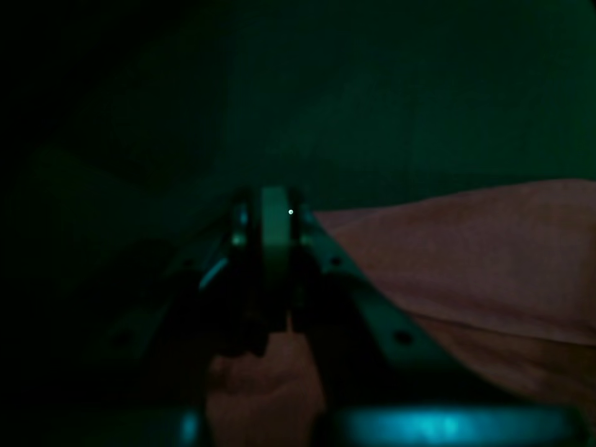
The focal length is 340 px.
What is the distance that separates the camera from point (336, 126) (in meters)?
0.262

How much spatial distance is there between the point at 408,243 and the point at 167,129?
0.200 m

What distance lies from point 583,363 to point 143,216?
39.4 cm

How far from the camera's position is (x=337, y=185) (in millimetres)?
261

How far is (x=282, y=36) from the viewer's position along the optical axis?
24.7cm

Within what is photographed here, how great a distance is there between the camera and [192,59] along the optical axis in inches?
8.97

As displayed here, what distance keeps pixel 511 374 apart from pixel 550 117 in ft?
0.764

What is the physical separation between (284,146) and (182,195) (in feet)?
0.268

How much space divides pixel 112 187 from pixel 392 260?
0.210 metres

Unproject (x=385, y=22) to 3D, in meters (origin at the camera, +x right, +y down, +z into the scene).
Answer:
(0.068, -0.159, 0.275)

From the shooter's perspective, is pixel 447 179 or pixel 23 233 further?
pixel 447 179

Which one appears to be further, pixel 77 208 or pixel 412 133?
pixel 412 133

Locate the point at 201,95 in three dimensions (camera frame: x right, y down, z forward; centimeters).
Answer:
(-6.7, -8.9, 22.9)

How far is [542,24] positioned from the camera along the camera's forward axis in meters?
0.328

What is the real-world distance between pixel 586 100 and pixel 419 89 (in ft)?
0.607

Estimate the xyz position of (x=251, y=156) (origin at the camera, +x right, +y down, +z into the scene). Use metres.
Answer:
(-0.034, -0.048, 0.240)

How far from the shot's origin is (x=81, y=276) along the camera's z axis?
0.667 feet

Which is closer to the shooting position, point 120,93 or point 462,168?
point 120,93

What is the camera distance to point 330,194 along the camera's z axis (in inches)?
10.20

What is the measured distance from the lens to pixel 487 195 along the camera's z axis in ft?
0.992

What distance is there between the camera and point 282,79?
248 millimetres
